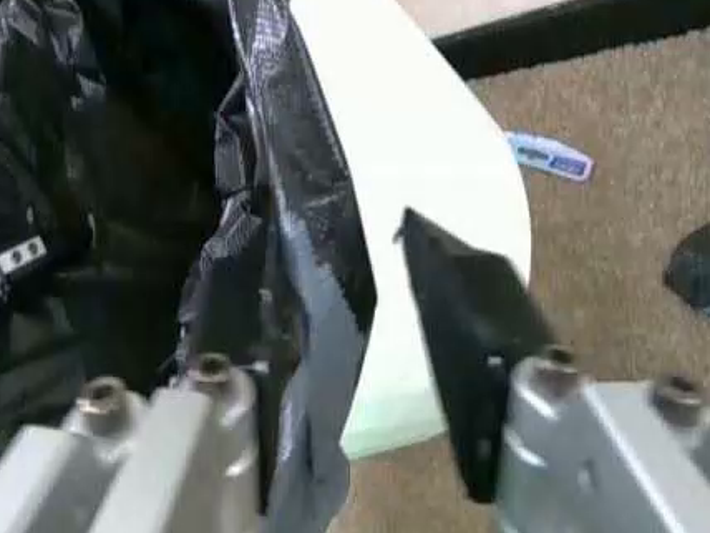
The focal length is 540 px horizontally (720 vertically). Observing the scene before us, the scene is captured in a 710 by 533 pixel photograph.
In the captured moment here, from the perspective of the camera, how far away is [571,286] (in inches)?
19.24

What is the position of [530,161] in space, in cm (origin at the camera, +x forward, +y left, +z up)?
(55.1, -17.0, 7.8)

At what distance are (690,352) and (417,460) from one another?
0.217 m

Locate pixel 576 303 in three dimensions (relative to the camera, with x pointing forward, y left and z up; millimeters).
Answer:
(481, -185, -23)

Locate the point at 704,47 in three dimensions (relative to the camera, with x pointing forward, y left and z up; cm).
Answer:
(51.4, -30.9, 14.7)

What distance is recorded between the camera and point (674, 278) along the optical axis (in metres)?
0.456

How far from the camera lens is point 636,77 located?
1.749ft

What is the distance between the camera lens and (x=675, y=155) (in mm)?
492

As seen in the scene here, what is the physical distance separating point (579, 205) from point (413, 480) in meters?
0.239

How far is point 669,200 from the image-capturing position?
480 millimetres

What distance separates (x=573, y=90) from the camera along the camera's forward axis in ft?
1.836

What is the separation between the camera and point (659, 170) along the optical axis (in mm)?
494

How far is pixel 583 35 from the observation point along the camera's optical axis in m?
0.553

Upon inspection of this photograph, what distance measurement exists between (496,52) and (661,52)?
0.147 meters

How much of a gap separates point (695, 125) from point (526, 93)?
0.492 ft

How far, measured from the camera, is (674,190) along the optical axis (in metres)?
0.482
